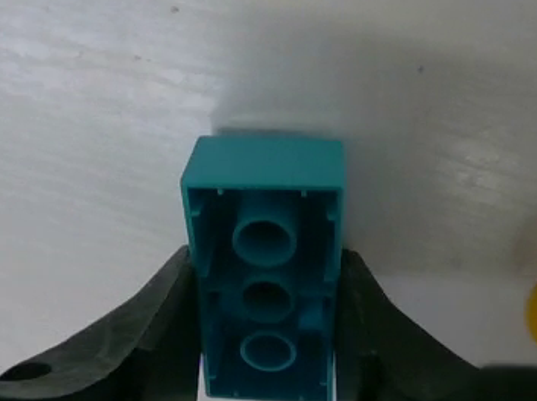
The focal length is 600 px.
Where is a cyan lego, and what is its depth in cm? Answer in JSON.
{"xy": [260, 193], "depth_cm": 12.2}
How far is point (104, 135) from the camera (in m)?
0.14
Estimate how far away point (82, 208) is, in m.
0.15
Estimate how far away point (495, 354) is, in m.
0.16
